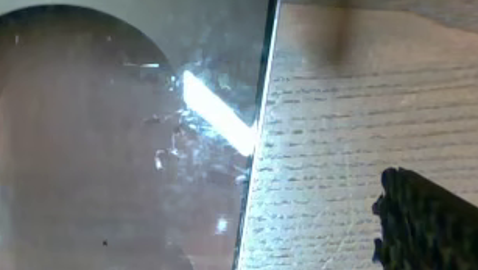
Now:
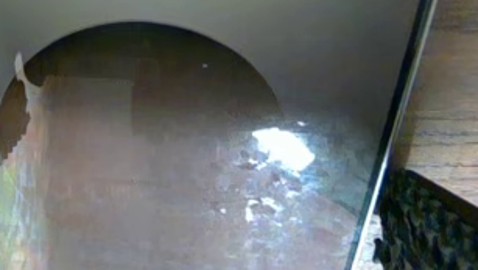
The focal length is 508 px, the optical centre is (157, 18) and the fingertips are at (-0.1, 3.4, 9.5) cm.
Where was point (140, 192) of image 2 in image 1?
[67, 152]
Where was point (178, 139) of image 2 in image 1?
[94, 104]
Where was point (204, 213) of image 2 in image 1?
[122, 165]
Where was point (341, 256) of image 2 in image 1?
[237, 195]
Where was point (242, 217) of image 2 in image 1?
[152, 166]
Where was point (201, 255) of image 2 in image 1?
[124, 203]
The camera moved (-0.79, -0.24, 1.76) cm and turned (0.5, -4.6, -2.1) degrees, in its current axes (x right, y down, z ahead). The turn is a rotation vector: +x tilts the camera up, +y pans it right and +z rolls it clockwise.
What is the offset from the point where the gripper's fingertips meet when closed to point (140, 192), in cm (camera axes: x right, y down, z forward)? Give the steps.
Match in image 1: (67, 152)
Lens distortion: small
Without the rotation = (67, 152) rotated by (-0.5, 4.6, 2.1) degrees = (104, 153)
Shift in y = 153 - 192 = -39 px
Pixels from centre = 153 - 18 = 135 px
Depth = (focal length * move down - pixels from centre * move ahead) / shift = (508 * (-0.24) - 135 * 1.76) / (-39) = (-121.92 - 237.6) / (-39) = -359.52 / (-39) = 9.2 cm
Right of the camera = (x - centre x) * depth / focal length = (140 - 157) * 9.2 / 508 = -0.3 cm
Down from the camera = (y - centre y) * depth / focal length = (192 - 18) * 9.2 / 508 = 3.2 cm
Offset = (right, down, depth) - fingertips = (-0.3, 3.2, 9.2) - (-0.1, 3.4, 9.5) = (-0.2, -0.2, -0.3) cm
Would closing now pinch that exact spot? yes
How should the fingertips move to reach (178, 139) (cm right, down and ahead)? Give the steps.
Match in image 1: (94, 104)
Lens distortion: small
Without the rotation = (94, 104) rotated by (-0.5, 4.6, 2.1) degrees = (132, 106)
Shift in x = 132 - 178 = -46 px
Pixels from centre = 132 - 157 = -25 px
Depth = (focal length * move right - pixels from centre * move ahead) / shift = (508 * (-0.79) - (-25) * 1.76) / (-46) = (-401.32 - (-44)) / (-46) = -357.32 / (-46) = 7.8 cm
Right of the camera = (x - centre x) * depth / focal length = (178 - 157) * 7.8 / 508 = 0.3 cm
Down from the camera = (y - centre y) * depth / focal length = (139 - 18) * 7.8 / 508 = 1.9 cm
Offset = (right, down, depth) - fingertips = (0.3, 1.9, 7.8) - (-0.1, 3.4, 9.5) = (0.4, -1.5, -1.7) cm
Would closing now pinch that exact spot? no
